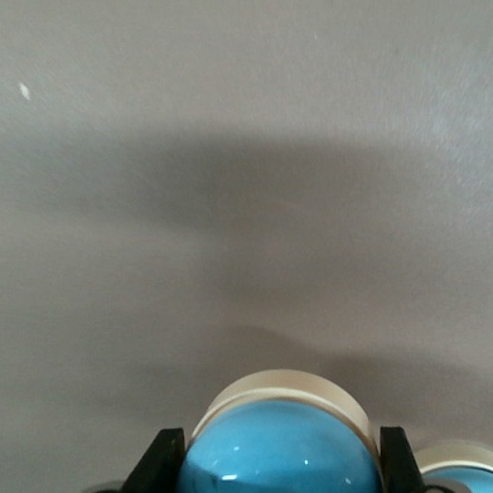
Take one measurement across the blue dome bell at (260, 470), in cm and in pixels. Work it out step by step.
True size ~ 5.4 cm
Edges: (180, 470), (381, 470)
Size in pixels = 381 - 180 = 201 px
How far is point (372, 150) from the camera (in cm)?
17.6
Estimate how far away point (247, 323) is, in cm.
19.5
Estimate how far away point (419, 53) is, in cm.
16.7
